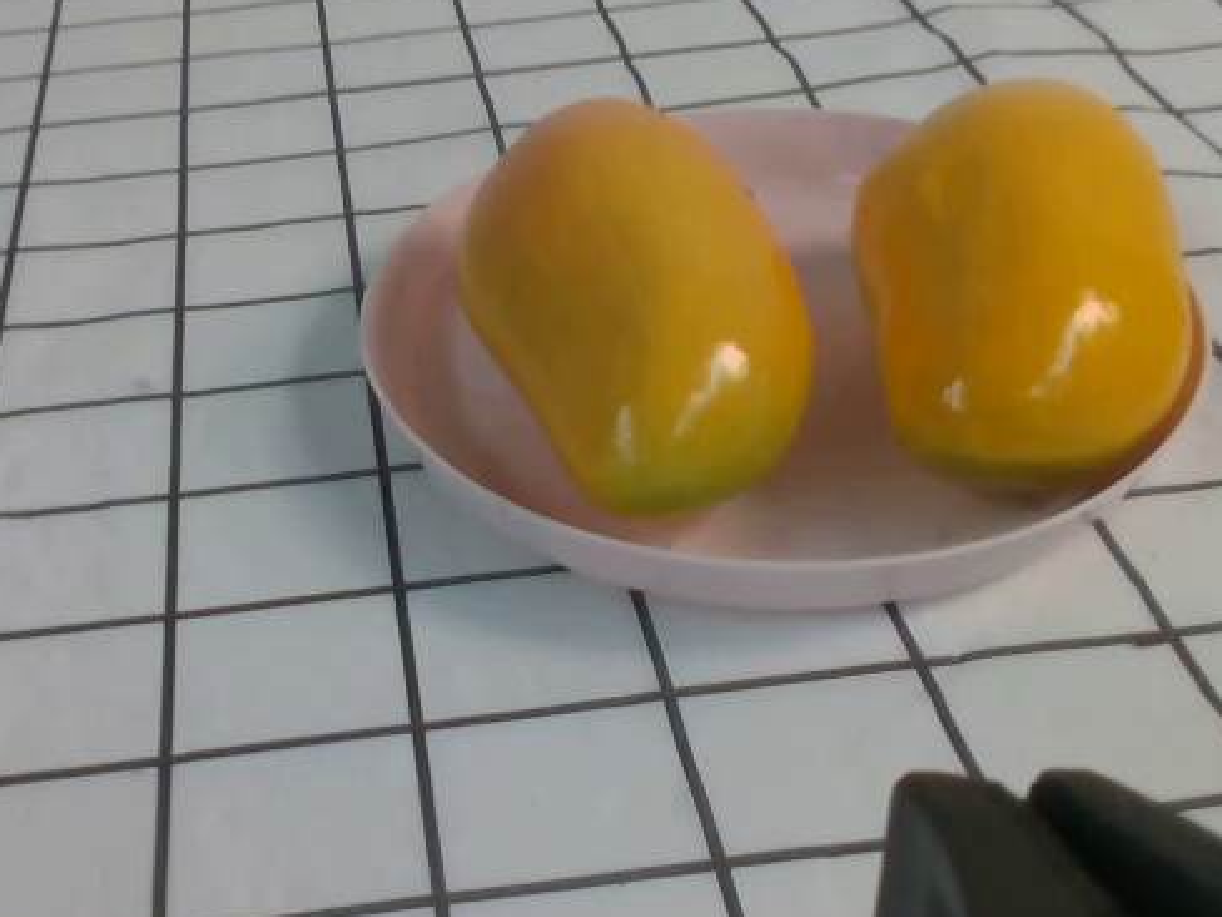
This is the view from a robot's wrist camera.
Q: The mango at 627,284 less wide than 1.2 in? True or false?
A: False
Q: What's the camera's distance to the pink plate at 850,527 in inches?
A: 12.2 in or so.
